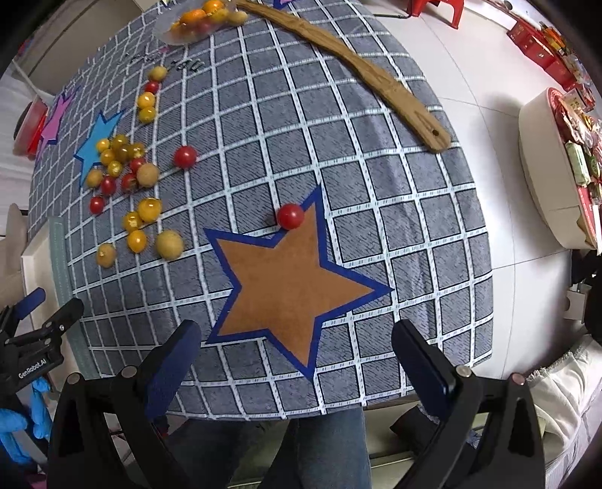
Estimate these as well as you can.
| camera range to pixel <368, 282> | 7.0 inches |
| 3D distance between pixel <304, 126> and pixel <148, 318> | 9.5 inches |
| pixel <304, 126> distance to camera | 7.2 inches |
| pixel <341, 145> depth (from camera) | 7.1 inches |
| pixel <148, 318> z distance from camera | 7.9 inches |
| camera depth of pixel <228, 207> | 7.5 inches |
